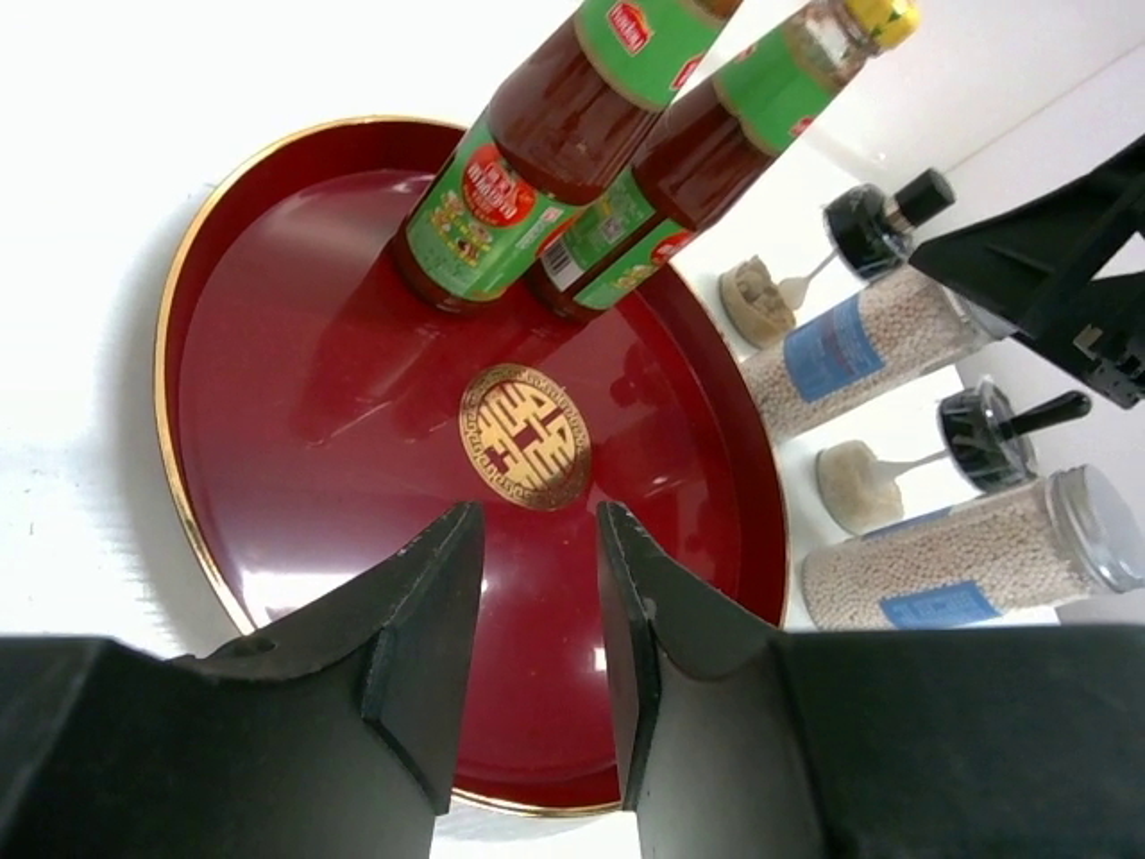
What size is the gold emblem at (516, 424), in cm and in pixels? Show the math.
Actual size ≈ 6.9 cm
Edge pixels: (482, 372), (568, 502)
Size in the image = sqrt((568 - 482)^2 + (502 - 372)^2) = 156 px
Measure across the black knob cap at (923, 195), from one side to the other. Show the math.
Actual size ≈ 2.4 cm
Edge pixels: (912, 180), (937, 215)
Size in the image = sqrt((937 - 912)^2 + (215 - 180)^2) = 43 px
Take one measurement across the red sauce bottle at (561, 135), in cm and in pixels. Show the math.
Actual size ≈ 5.0 cm
Edge pixels: (499, 90), (617, 175)
Size in the image = sqrt((617 - 499)^2 + (175 - 90)^2) = 145 px
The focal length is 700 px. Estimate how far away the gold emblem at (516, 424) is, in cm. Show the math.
Depth = focal length * actual size / size in the image = 700 * 6.9 / 156 = 31.0 cm
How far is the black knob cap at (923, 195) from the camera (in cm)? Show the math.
Depth = focal length * actual size / size in the image = 700 * 2.4 / 43 = 39.1 cm
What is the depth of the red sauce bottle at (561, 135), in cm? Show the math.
Depth = focal length * actual size / size in the image = 700 * 5.0 / 145 = 24.1 cm
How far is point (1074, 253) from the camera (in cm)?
27.1
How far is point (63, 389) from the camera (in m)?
0.209
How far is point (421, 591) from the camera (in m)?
0.094
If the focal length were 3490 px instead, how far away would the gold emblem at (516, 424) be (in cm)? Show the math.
Depth = focal length * actual size / size in the image = 3490 * 6.9 / 156 = 154.4 cm
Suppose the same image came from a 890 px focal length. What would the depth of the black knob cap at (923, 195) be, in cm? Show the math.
Depth = focal length * actual size / size in the image = 890 * 2.4 / 43 = 49.7 cm
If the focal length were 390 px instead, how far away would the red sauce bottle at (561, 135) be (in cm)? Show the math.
Depth = focal length * actual size / size in the image = 390 * 5.0 / 145 = 13.4 cm
